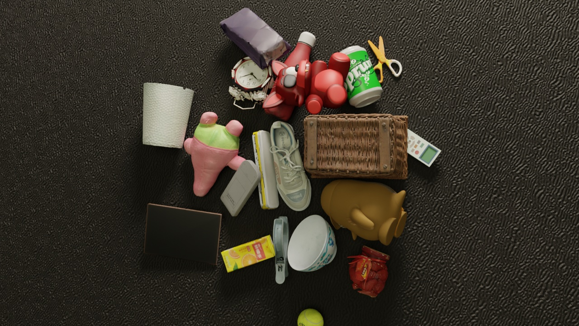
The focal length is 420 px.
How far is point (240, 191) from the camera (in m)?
1.085
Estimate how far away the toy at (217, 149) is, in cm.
112.0
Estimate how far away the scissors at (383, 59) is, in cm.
108.3
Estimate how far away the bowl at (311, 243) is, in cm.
103.6
